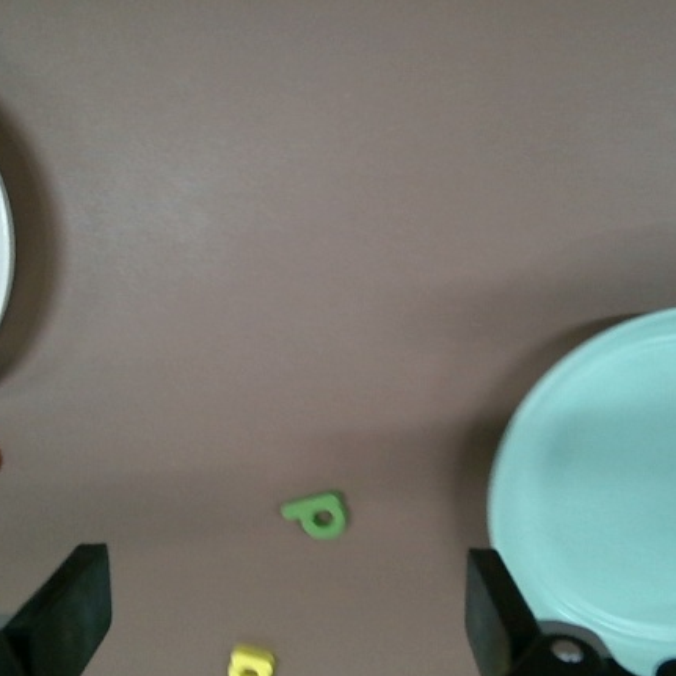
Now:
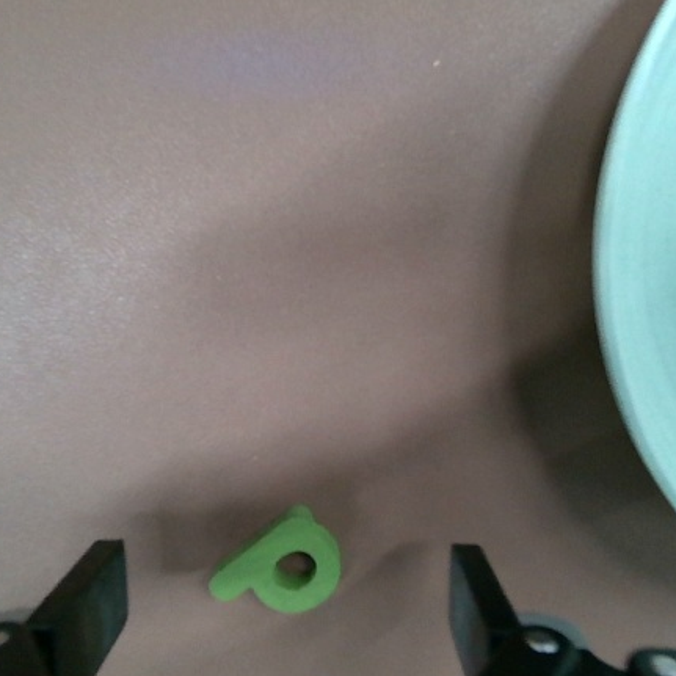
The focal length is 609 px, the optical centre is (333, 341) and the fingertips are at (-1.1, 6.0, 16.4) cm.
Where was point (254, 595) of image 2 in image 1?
[300, 523]
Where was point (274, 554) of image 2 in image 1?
[315, 508]
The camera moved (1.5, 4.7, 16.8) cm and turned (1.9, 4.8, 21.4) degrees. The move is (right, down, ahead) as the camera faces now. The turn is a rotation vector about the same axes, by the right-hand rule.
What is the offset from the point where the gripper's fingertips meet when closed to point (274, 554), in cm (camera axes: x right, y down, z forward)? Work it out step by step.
In image 1: (315, 508)
Lens distortion: small
With the camera's turn undone = (315, 508) rotated by (-1.9, -4.8, -21.4) degrees = (331, 534)
Parallax in x = 331 - 274 = 57 px
Pixels from centre = 331 - 333 = -2 px
Depth = (focal length * move right - pixels from centre * move ahead) / parallax = (609 * 1.5 - (-2) * 16.8) / 57 = (913.5 - (-33.6)) / 57 = 947.1 / 57 = 16.6 cm
Right of the camera = (x - centre x) * depth / focal length = (274 - 333) * 16.6 / 609 = -1.6 cm
Down from the camera = (y - centre y) * depth / focal length = (554 - 341) * 16.6 / 609 = 5.8 cm
From the fingertips = (right, down, depth) - fingertips = (-1.6, 5.8, 16.6) - (-1.1, 6.0, 16.4) = (-0.5, -0.2, 0.2) cm
Is that point where the fingertips would close? yes
